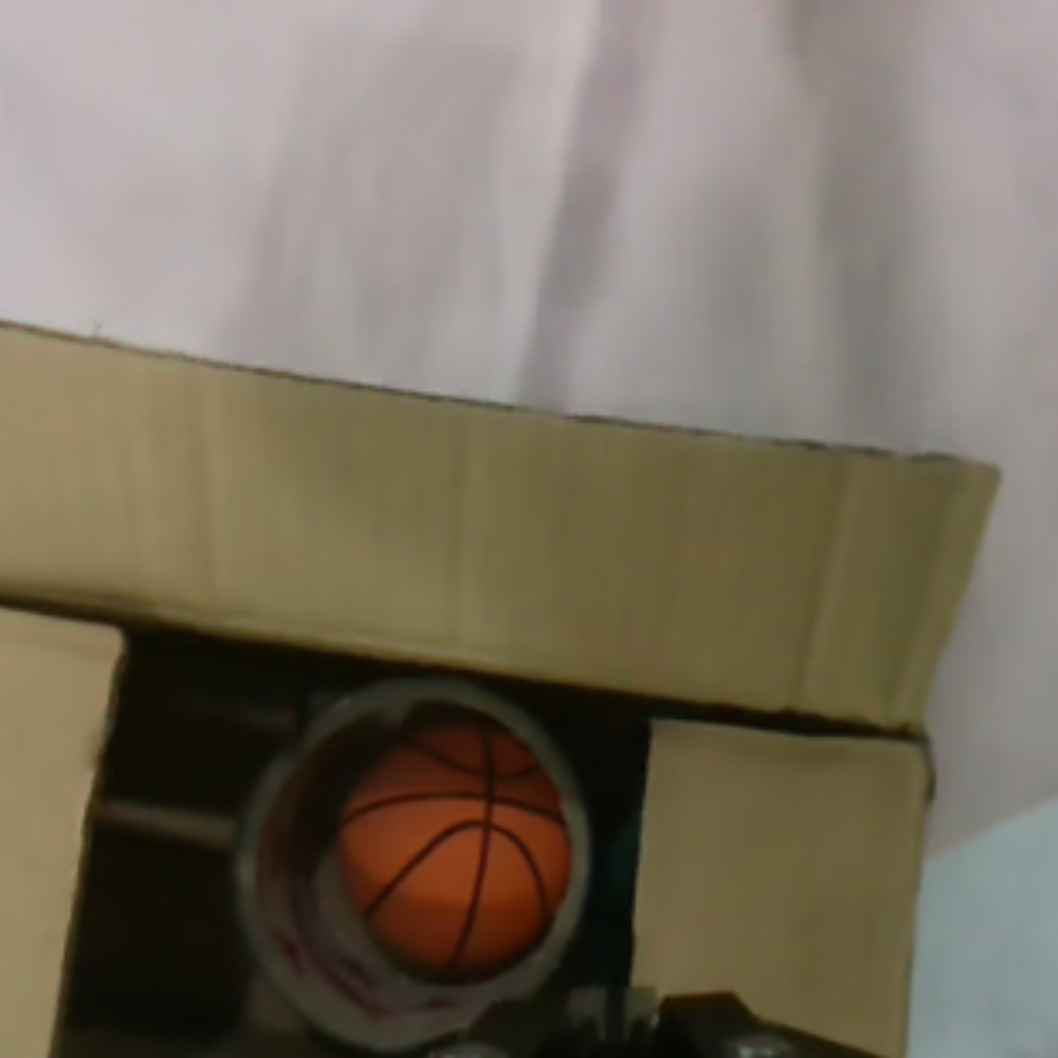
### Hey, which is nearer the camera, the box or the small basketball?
The box.

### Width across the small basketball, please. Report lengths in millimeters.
55 millimetres.

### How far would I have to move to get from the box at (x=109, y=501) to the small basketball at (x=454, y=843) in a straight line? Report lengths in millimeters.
129 millimetres.

